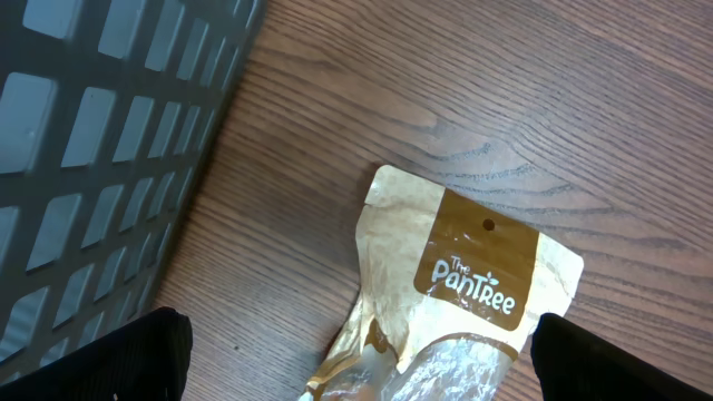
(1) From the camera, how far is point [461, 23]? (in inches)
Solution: Roughly 9.1in.
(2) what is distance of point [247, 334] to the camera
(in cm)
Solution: Its depth is about 27.2cm.
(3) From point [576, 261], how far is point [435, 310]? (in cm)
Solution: It's about 10.9cm.
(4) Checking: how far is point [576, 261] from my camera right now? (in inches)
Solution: That's 9.5in.
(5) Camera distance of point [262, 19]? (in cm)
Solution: Somewhere near 23.9cm.
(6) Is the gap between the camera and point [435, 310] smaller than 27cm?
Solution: yes
